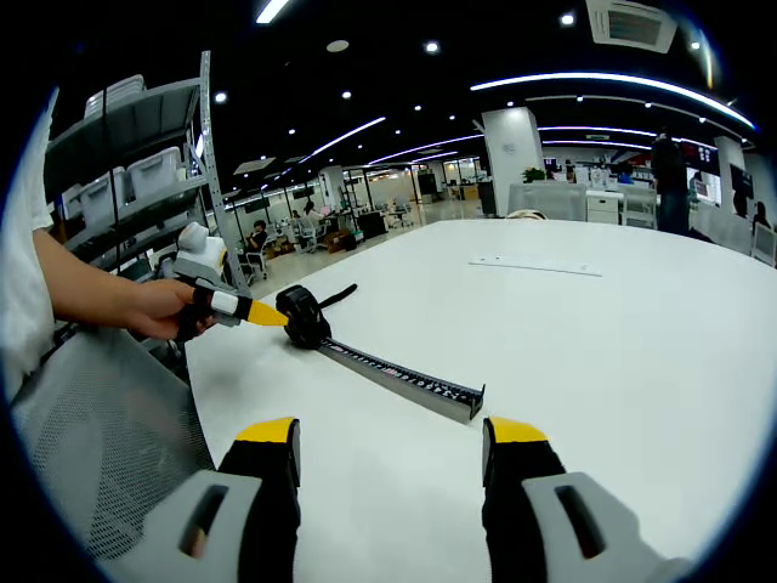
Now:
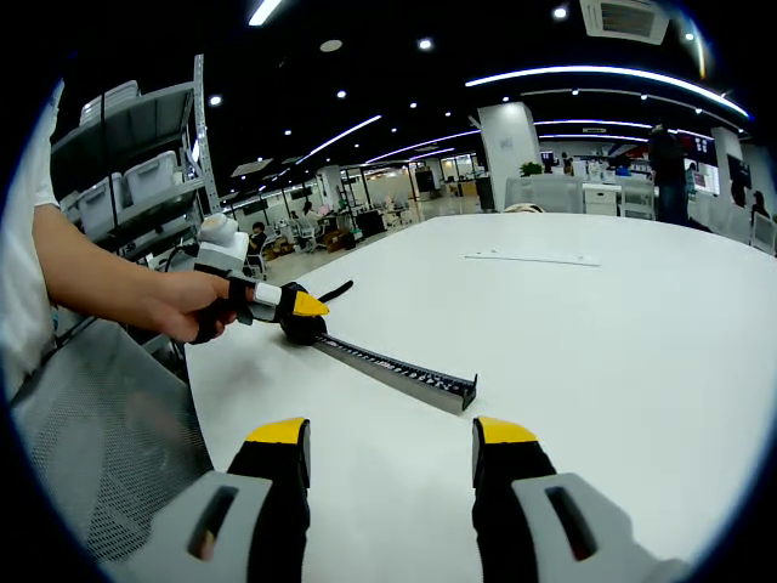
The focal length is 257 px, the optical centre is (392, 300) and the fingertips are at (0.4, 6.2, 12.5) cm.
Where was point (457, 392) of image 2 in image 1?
[465, 402]
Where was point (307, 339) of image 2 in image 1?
[312, 343]
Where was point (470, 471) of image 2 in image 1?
[479, 472]
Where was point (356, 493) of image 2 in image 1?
[359, 500]
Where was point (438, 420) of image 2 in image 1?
[445, 429]
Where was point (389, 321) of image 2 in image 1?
[393, 327]
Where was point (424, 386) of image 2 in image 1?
[431, 395]
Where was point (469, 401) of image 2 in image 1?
[476, 411]
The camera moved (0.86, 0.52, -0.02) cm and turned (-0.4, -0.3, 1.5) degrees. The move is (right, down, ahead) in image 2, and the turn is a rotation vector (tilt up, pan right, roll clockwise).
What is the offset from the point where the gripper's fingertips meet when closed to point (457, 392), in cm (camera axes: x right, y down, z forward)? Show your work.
In image 1: (465, 402)
Lens distortion: too large to triangulate
Depth by eye ≈ 19.5 cm
Right of the camera ≈ 5.3 cm
Down from the camera ≈ 7.5 cm
Offset = (right, down, depth) - fingertips = (5.3, 7.5, 19.5) - (0.4, 6.2, 12.5) = (4.9, 1.3, 7.0) cm
If I closed now, would that point be between the fingertips? no
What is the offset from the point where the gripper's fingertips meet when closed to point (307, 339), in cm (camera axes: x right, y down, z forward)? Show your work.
In image 1: (312, 343)
Lens distortion: small
Corrected for the turn = (312, 343) rotated by (0.4, 0.3, -1.5) degrees = (315, 343)
Parallax in x = 315 - 307 = 8 px, too small to triangulate
Depth by eye ≈ 34.7 cm
Right of the camera ≈ -12.0 cm
Down from the camera ≈ 5.6 cm
Offset = (right, down, depth) - fingertips = (-12.0, 5.6, 34.7) - (0.4, 6.2, 12.5) = (-12.4, -0.6, 22.2) cm
If I closed now, would that point be between the fingertips? no
